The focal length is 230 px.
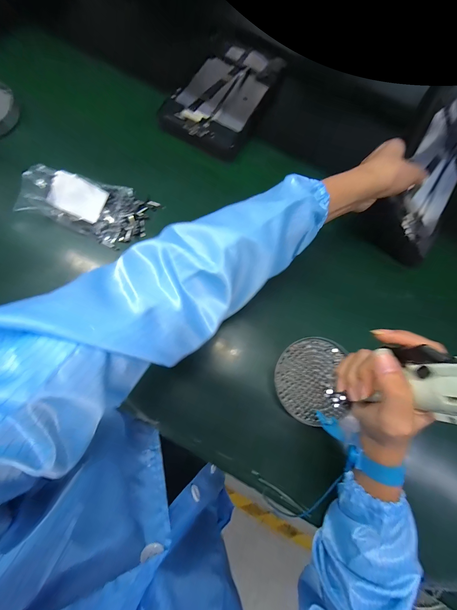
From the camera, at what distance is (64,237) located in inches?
24.74

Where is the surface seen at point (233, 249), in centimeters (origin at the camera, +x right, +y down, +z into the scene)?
(0.4, -4.6, 19.3)

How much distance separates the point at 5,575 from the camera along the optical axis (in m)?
0.11

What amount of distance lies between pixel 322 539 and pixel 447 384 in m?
0.25

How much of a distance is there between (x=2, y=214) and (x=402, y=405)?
2.436 ft

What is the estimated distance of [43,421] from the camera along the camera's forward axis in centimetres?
12.2

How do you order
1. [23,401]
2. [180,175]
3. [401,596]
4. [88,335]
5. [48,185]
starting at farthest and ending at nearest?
1. [180,175]
2. [48,185]
3. [401,596]
4. [88,335]
5. [23,401]

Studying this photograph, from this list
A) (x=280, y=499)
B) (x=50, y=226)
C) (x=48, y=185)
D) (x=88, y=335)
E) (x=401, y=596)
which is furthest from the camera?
(x=50, y=226)

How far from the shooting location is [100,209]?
1.146ft

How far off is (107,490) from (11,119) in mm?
588

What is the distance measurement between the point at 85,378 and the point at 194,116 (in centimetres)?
46.5

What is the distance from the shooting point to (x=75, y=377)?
131 millimetres

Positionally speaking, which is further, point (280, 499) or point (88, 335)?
point (280, 499)

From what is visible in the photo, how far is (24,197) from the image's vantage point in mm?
332

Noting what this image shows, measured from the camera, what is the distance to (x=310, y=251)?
1.322 ft

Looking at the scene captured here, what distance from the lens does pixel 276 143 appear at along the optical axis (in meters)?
0.64

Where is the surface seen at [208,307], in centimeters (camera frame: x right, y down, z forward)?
(-1.8, 0.2, 20.8)

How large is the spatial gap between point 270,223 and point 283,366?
204 mm

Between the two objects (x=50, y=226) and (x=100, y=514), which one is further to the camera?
(x=50, y=226)

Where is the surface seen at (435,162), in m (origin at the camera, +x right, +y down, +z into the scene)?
(0.312, -0.214, 0.349)

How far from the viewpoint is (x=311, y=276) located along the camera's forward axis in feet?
1.35

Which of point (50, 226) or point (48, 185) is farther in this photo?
point (50, 226)

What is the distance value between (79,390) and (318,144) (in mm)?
764
